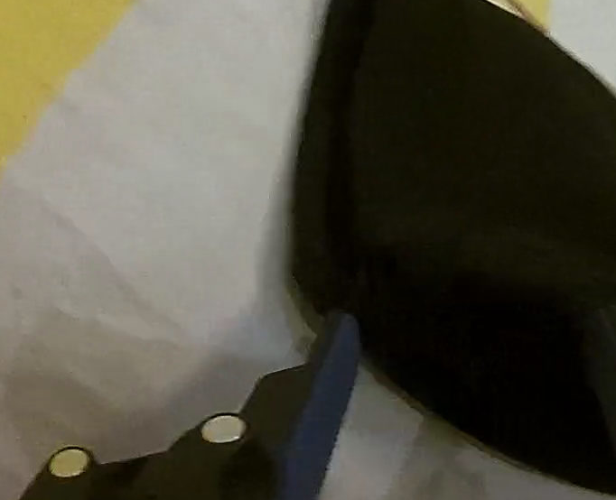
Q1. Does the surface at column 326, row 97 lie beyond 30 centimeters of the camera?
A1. no

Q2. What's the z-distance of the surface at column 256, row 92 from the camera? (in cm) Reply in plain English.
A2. Looking through the camera, the surface at column 256, row 92 is about 16 centimeters away.

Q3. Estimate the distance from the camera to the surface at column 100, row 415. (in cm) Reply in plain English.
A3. The surface at column 100, row 415 is at a depth of 12 centimeters.

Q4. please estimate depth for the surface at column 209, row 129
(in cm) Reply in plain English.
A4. The photo places the surface at column 209, row 129 at a depth of 15 centimeters.

